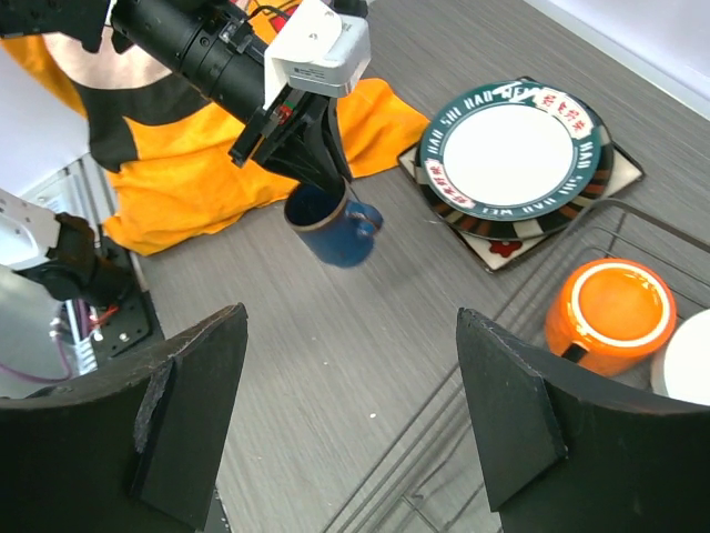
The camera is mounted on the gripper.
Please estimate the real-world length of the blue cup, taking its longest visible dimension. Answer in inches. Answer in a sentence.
That's around 3.5 inches.

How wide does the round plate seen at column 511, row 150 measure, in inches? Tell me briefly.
The round plate seen at column 511, row 150: about 7.9 inches.

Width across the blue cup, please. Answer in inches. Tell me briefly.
2.4 inches

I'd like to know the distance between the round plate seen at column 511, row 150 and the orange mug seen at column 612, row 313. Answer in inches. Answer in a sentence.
That's roughly 10.1 inches.

